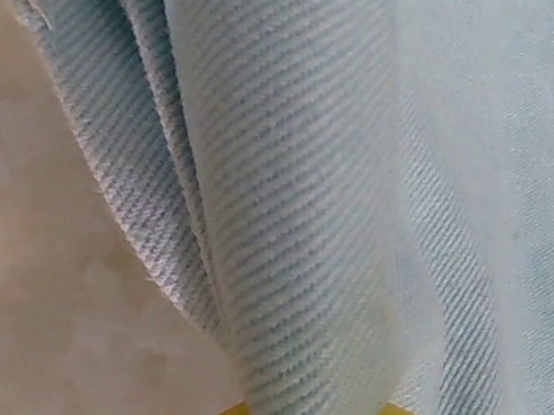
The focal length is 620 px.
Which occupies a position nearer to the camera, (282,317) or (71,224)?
(282,317)

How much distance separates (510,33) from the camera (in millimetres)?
206

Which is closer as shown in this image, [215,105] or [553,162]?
[215,105]

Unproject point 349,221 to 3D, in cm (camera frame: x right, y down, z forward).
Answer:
(0.8, 0.2, 7.0)

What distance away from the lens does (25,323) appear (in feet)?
0.615

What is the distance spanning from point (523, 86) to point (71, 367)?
0.176 metres

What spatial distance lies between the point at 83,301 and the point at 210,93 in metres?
0.144

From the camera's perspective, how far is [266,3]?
2.63 inches

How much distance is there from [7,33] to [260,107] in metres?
0.144

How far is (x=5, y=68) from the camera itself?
0.183 metres

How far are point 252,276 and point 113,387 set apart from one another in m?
0.152

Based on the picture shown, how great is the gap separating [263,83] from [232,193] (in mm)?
13

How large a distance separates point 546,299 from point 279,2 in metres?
0.172

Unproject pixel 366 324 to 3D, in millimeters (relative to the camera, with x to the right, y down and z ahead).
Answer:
(11, 14, 74)

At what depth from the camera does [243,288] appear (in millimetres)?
70

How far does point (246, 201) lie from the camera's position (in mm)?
69

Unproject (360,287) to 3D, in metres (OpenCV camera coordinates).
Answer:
(0.010, 0.009, 0.072)

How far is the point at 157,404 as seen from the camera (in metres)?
0.211

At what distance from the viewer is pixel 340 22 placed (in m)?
0.068

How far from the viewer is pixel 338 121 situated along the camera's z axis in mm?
69
